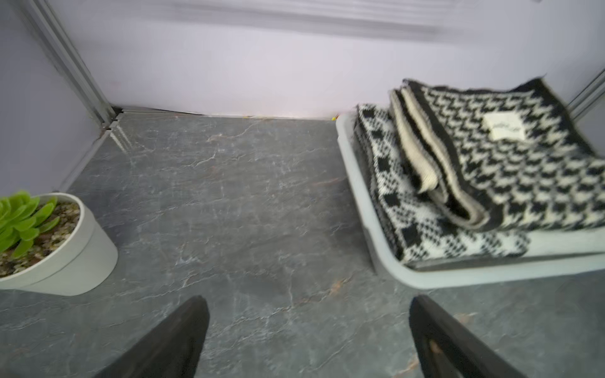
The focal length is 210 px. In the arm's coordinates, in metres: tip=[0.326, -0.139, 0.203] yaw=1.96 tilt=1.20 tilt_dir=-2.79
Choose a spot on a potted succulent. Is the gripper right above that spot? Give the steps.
Potted succulent: at (57, 249)
Going straight down, the gripper lands at: (286, 354)
Gap right in the picture ≈ -0.224 m
Gap up in the picture ≈ 0.065 m
Picture right, in the arm's axes = (cos(yaw), sin(yaw)) = (cos(1.96), sin(1.96)) = (-0.379, 0.925)
Picture up, in the arm's axes = (-sin(yaw), cos(yaw)) = (-0.925, -0.379)
Move = gap right × picture right + gap up × picture up = -0.224 × (-0.379, 0.925) + 0.065 × (-0.925, -0.379) = (0.025, -0.232) m
Target = tip + move = (0.326, -0.139) + (0.025, -0.232) = (0.351, -0.371) m
Distance to move = √(0.025² + (-0.232)²) = 0.233 m
Lined up (within 0.02 m)? 0.233 ≥ 0.02, so no
